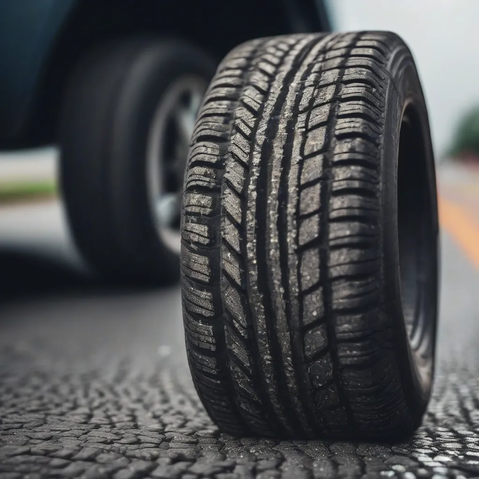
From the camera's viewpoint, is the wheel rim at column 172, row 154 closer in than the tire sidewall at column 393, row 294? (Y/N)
N
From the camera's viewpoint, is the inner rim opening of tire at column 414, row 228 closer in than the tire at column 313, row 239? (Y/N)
N
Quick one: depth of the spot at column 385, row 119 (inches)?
52.9
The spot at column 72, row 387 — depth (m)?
1.738
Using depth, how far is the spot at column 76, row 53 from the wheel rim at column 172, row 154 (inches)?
19.2
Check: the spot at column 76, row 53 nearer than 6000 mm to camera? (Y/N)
Y
